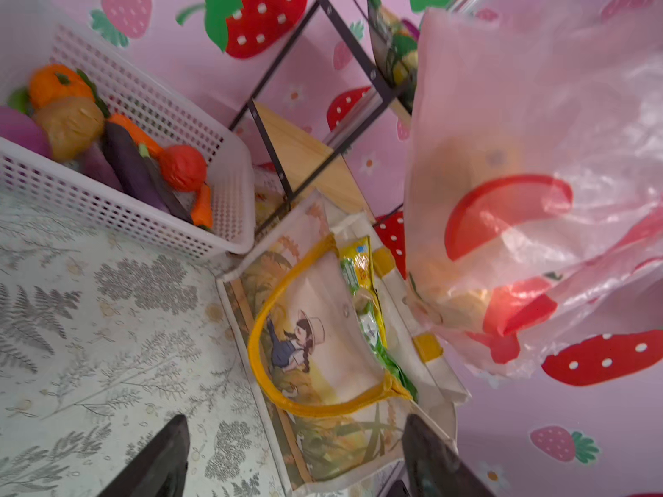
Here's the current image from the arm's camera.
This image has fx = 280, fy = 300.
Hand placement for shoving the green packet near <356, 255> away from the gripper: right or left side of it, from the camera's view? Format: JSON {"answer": "left"}
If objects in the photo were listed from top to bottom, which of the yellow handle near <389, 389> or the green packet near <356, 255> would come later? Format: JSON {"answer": "the yellow handle"}
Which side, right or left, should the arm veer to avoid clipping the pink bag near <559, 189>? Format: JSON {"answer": "left"}
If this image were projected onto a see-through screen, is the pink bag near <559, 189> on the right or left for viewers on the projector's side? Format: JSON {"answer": "right"}
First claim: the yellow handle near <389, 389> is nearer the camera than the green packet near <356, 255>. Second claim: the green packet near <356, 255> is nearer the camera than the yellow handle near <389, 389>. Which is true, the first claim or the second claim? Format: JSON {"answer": "the first claim"}
